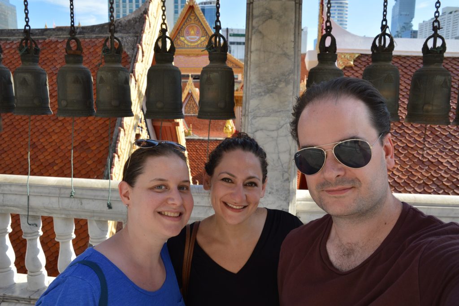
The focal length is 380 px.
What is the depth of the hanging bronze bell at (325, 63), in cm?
206.2
